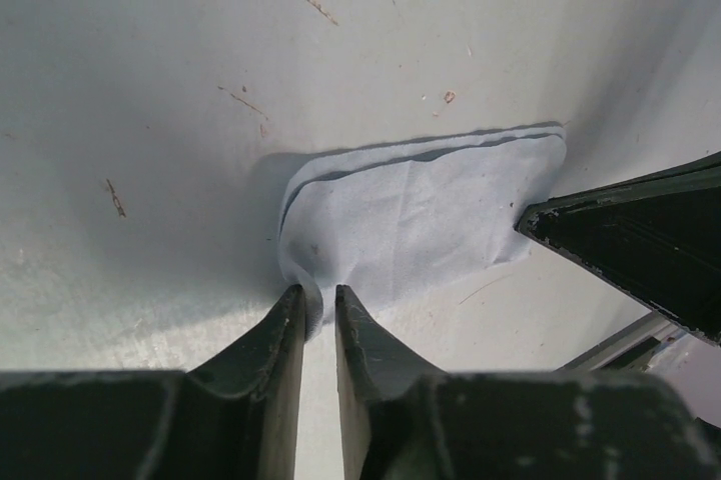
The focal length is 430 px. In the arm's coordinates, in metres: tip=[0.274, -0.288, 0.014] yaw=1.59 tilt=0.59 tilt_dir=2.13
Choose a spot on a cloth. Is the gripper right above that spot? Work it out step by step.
Cloth: at (417, 215)
Where the gripper would land: (314, 288)
Gap right in the image ≈ 0.043 m
Gap up in the image ≈ 0.017 m
Image right, in the arm's axes = (cos(yaw), sin(yaw)) = (cos(1.59), sin(1.59)) = (-0.019, 1.000)
Image up, in the arm's axes = (-sin(yaw), cos(yaw)) = (-1.000, -0.019)
Move = gap right × image right + gap up × image up = 0.043 × (-0.019, 1.000) + 0.017 × (-1.000, -0.019) = (-0.018, 0.043) m
Target = tip + move = (0.274, -0.288) + (-0.018, 0.043) = (0.256, -0.245) m
Distance to move = √((-0.018)² + 0.043²) = 0.047 m
Lined up (within 0.02 m)? 0.047 ≥ 0.02, so no
